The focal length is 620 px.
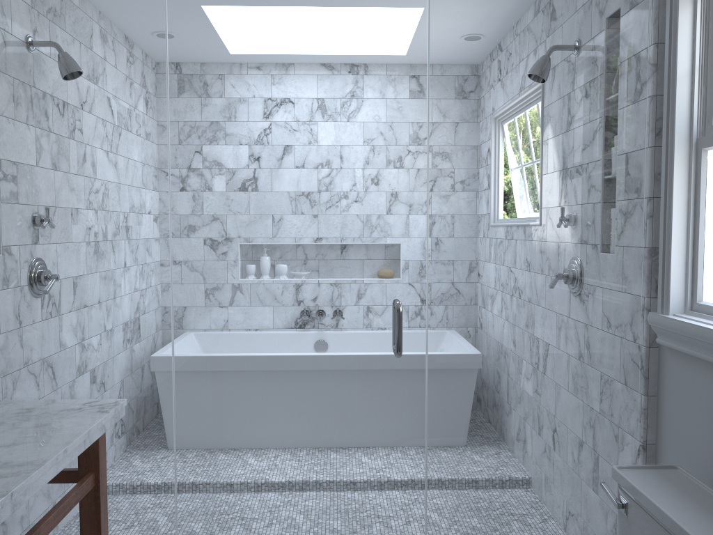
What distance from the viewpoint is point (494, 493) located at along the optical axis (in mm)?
4659

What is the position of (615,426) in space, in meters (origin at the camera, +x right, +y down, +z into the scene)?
(1.82, 1.12, 4.34)

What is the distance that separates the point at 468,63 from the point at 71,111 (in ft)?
13.9

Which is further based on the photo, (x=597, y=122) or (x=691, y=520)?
(x=597, y=122)

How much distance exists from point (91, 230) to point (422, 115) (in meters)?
3.65

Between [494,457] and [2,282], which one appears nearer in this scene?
[2,282]

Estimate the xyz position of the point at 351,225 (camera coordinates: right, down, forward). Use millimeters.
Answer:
(-53, -430, 6309)

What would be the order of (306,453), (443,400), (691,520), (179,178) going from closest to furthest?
(691,520) < (306,453) < (443,400) < (179,178)

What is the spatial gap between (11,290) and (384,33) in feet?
15.2

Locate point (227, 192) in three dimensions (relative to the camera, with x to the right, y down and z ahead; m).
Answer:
(-1.34, -0.78, 6.40)

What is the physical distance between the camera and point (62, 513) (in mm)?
1561

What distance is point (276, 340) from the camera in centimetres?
581

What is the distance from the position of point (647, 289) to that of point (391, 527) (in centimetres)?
276

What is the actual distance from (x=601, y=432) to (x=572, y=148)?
2487mm

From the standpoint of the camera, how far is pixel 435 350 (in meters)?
5.95

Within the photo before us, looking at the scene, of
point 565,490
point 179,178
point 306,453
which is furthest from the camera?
point 179,178

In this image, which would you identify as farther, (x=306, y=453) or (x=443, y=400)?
(x=443, y=400)

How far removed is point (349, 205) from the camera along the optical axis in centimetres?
639

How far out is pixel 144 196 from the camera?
20.1ft

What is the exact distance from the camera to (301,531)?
4.00 meters

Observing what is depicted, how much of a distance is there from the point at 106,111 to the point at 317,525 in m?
4.28

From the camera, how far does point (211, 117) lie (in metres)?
6.70

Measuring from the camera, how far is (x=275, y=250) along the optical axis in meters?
6.27
